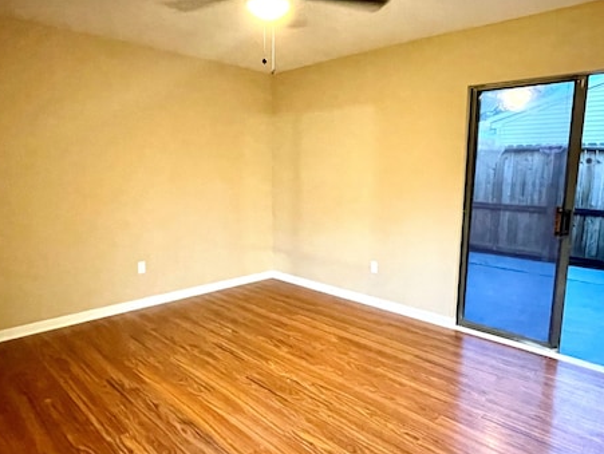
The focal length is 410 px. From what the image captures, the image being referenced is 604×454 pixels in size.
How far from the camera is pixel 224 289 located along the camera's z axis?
186 inches

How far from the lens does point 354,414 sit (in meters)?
2.33

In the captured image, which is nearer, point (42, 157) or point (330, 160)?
point (42, 157)

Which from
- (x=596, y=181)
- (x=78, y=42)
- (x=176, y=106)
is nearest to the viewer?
(x=78, y=42)

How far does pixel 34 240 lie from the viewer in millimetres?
3384

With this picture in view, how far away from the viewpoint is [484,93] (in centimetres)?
338

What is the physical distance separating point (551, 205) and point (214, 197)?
126 inches

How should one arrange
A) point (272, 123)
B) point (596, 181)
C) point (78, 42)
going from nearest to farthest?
point (78, 42) → point (272, 123) → point (596, 181)

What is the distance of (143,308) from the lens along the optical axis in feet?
13.4

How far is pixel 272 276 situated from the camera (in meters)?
5.29

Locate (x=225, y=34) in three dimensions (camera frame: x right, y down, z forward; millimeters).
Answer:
(-639, -1617, 3498)

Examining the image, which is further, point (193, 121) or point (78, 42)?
point (193, 121)

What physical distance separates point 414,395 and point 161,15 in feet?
10.4

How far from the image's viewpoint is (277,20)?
3.15m

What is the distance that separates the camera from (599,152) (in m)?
6.13

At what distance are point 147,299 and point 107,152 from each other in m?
1.47

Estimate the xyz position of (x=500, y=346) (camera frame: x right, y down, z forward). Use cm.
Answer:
(157, 95, 327)

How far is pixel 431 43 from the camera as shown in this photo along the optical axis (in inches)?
140

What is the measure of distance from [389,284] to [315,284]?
1.03m

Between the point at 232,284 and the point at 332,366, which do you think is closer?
the point at 332,366

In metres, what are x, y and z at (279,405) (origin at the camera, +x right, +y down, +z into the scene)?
(-0.13, 1.05, 2.43)

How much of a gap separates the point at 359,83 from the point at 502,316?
8.30ft

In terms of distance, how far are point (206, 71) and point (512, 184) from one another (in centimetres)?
315
